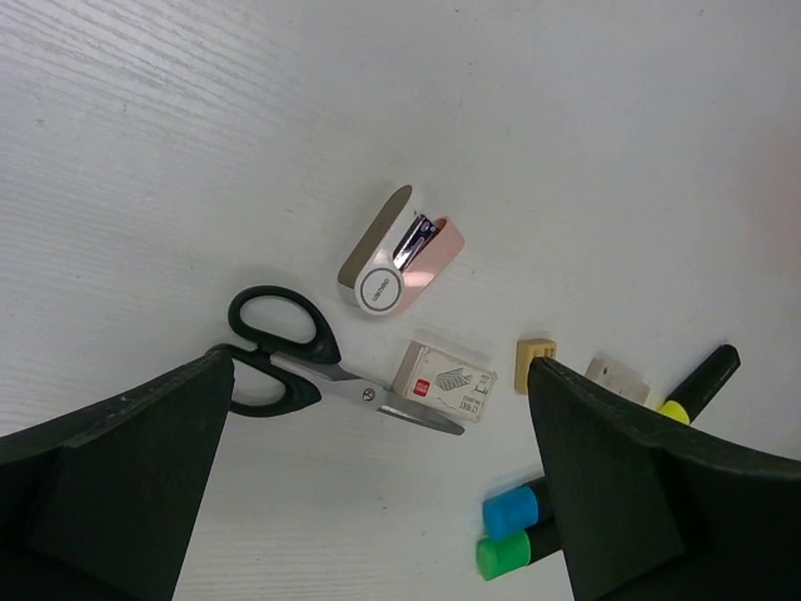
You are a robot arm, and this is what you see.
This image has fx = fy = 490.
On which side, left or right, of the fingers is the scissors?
left
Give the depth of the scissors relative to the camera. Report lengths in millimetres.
245
